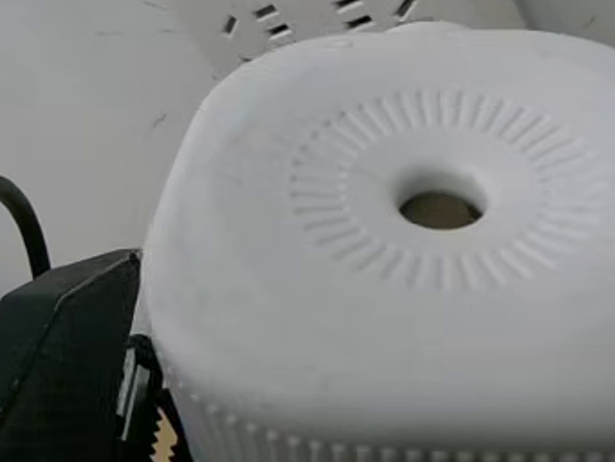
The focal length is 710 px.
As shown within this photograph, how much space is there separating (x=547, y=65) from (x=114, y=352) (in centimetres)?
6.4

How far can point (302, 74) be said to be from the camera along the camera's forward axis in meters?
0.084

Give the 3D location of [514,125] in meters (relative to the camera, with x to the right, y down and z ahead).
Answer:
(0.023, -0.012, 0.078)

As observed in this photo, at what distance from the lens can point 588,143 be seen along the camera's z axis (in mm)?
75

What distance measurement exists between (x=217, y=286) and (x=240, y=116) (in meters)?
0.024

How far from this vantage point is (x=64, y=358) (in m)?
0.074

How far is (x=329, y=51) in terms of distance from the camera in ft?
0.290

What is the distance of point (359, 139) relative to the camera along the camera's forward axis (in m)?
0.077

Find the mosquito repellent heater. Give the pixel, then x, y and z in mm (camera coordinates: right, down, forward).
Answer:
[462, 304], at (14, 6, 62)

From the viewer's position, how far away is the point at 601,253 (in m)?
0.064

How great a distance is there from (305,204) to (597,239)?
0.028 metres

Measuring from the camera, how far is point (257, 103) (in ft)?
0.265

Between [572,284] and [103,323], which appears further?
[103,323]

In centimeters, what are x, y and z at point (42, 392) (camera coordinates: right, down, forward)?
(-2.5, 1.5, 6.9)

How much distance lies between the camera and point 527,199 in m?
0.071

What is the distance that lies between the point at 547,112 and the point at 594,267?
23mm

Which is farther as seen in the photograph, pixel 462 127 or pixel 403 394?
pixel 462 127
